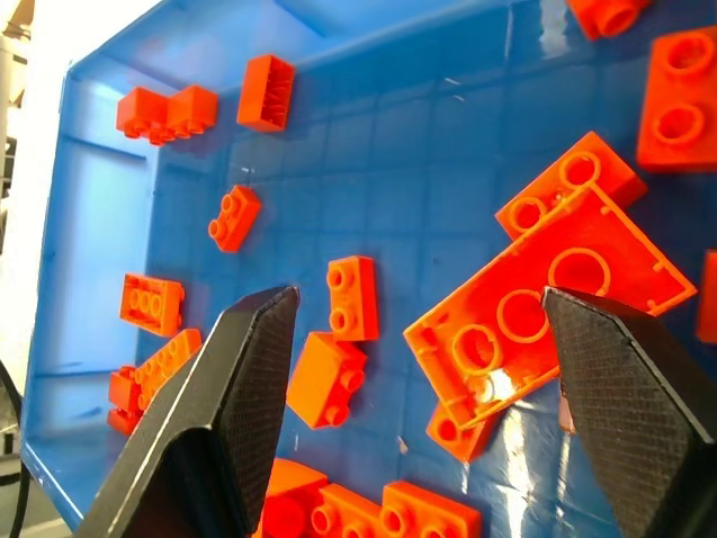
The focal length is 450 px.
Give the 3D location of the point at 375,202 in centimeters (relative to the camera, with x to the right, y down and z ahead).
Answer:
(0.7, -2.6, 17.4)

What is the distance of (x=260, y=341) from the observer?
2.95 inches

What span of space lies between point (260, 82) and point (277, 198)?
0.176 feet

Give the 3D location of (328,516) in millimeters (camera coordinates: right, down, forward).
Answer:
(-11, 88, 156)

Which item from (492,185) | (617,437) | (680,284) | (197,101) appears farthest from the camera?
(197,101)

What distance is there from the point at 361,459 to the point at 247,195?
5.23 inches

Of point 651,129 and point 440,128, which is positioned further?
point 440,128

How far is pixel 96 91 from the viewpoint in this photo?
0.267 meters

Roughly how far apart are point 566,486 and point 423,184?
104 millimetres

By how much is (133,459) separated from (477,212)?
120 millimetres

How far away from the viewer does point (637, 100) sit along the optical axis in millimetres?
120

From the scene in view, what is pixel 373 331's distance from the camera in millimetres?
166

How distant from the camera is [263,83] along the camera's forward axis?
0.666ft

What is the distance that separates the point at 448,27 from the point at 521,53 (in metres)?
0.032

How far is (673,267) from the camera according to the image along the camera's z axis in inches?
3.99

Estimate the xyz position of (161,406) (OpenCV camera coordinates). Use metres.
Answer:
(-0.028, 0.020, 0.063)

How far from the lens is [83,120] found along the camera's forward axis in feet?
0.873

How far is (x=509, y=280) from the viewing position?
125 millimetres

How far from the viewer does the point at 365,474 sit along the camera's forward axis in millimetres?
163

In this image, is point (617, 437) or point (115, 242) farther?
point (115, 242)

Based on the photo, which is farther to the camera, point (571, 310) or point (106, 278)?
point (106, 278)

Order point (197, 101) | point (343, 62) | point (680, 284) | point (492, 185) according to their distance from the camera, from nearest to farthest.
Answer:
point (680, 284) < point (492, 185) < point (343, 62) < point (197, 101)

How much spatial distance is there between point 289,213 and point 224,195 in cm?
5.6
